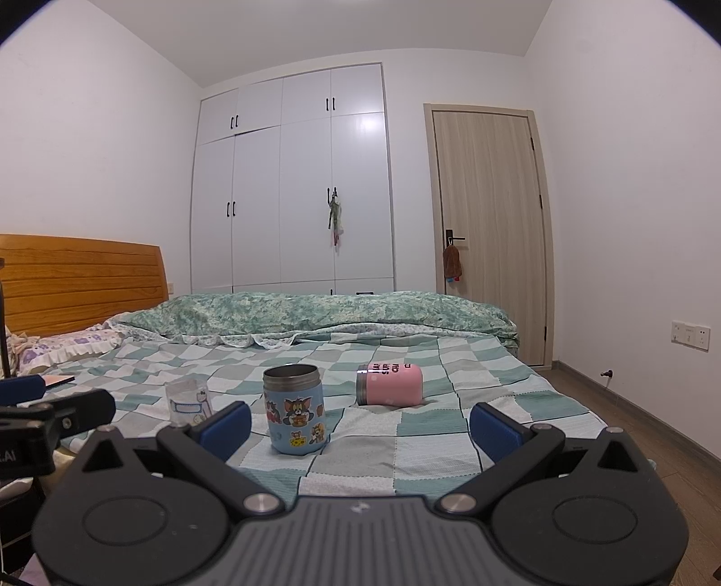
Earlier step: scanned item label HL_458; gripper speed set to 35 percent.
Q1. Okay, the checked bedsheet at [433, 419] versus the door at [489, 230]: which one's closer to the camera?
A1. the checked bedsheet

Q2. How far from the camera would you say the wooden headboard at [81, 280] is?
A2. 1.34m

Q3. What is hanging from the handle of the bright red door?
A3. The door is light wood-coloured, not red; a brownish-red tasselled item hangs there.

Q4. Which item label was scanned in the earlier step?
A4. HL_458

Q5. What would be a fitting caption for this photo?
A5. A gripper faces three cups on a checked bed in a white-walled bedroom.

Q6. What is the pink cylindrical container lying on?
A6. The pink container is lying on its side on the checked bedsheet.

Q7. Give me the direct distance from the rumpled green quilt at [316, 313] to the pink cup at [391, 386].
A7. 0.76m

